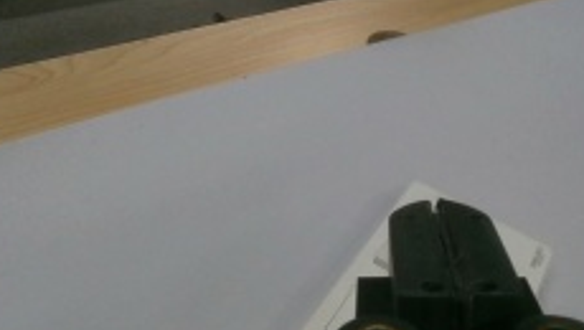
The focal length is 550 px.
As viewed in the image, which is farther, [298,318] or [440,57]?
[440,57]

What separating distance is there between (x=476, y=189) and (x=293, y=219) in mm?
116

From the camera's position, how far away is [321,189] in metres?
0.323

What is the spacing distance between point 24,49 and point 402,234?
1500 millimetres

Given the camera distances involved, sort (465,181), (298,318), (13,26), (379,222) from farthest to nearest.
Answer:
(13,26) > (465,181) > (379,222) > (298,318)

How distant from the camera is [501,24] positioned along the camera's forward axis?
46.3cm

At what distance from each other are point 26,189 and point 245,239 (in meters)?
0.118

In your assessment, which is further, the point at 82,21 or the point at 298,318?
the point at 82,21

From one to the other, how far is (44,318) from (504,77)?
34.0cm

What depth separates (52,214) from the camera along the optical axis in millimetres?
302

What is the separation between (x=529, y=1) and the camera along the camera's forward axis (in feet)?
1.759

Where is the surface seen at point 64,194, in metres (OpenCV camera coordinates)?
(-0.118, 0.016, 0.312)

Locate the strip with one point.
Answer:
[521, 252]

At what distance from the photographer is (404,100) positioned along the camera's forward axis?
1.263ft

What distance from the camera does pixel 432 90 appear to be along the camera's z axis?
39.4 cm

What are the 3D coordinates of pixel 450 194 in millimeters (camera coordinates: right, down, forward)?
(96, 17, 325)

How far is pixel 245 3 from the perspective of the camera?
1.634 meters

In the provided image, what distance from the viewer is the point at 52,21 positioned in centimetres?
150.6
